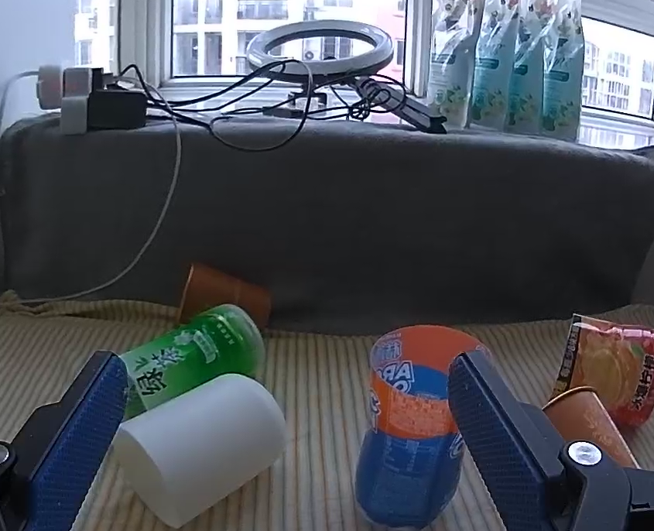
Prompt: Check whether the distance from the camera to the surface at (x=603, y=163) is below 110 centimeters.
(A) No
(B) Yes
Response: B

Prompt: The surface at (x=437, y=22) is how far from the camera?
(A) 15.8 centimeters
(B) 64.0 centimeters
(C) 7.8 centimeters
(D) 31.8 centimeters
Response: B

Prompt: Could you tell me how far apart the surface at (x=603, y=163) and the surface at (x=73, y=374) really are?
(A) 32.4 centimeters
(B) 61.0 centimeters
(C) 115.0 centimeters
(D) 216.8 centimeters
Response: B

